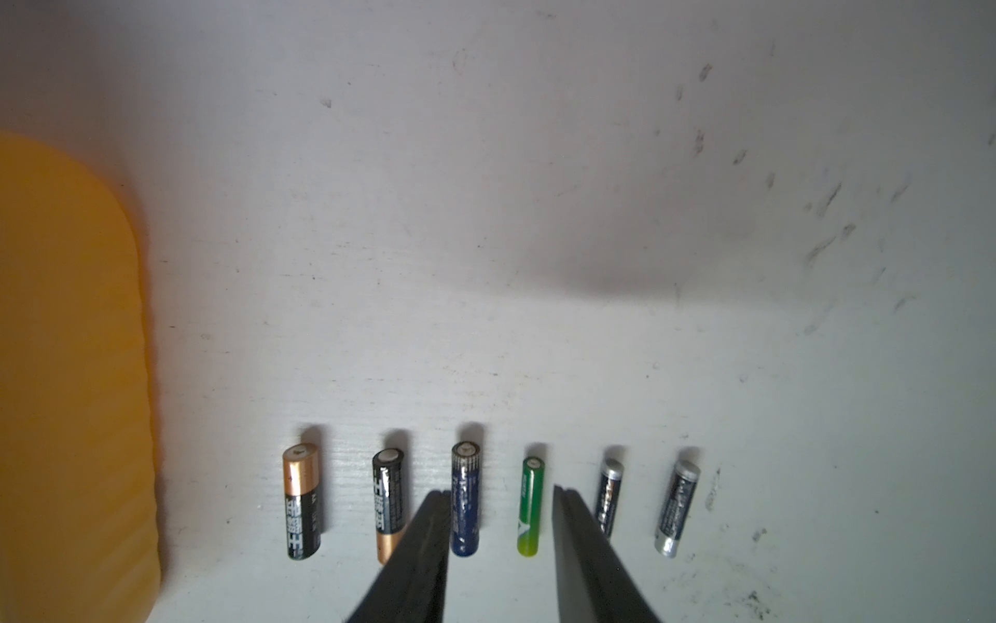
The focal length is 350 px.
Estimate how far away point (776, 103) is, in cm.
13.8
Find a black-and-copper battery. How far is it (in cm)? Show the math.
Pixel: (302, 465)
Edges: (300, 444), (304, 558)
Size in the image = √((304 - 300)² + (558 - 444)²) = 114 px
Physical size ≈ 5.0 cm
Distance from the camera = focal length × physical size / size in the image = 350 × 5.0 / 114 = 15.4 cm
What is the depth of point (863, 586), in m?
0.175
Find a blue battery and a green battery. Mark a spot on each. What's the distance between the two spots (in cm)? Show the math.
Blue battery: at (465, 498), depth ≈ 15.4 cm
Green battery: at (534, 465), depth ≈ 15.7 cm
Offset in the image plane ≈ 3.3 cm
Depth offset = 15.7 - 15.4 = 0.3 cm
Straight-line distance = √(offset in the image plane² + depth offset²) = √(3.3² + 0.3²) = 3.3 cm
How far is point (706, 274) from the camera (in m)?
0.150
